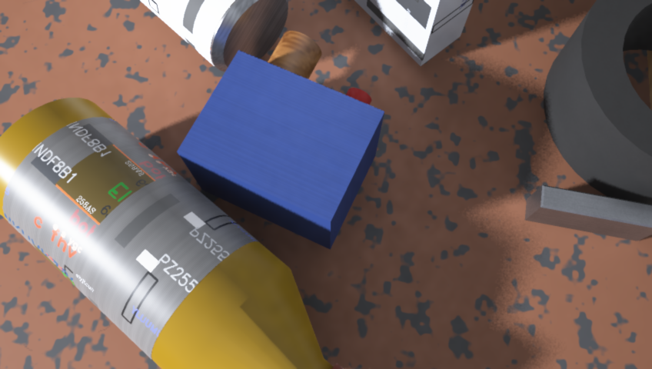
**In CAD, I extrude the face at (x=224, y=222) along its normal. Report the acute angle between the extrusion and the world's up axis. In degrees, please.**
61

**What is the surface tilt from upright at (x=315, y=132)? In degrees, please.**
90

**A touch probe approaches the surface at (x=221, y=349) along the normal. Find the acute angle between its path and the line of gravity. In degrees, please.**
33

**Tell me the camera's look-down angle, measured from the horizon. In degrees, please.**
71

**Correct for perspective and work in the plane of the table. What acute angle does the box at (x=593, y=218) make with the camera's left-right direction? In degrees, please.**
11

